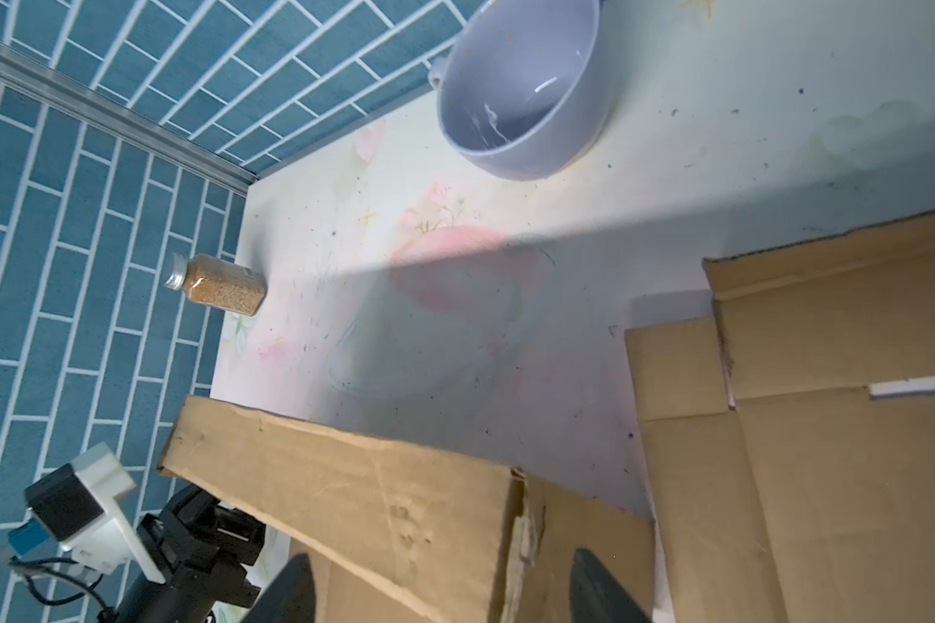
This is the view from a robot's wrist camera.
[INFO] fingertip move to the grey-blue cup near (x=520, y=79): 0.07 m to the right, 0.11 m up, 0.31 m forward
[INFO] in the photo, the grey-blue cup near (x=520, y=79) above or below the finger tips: above
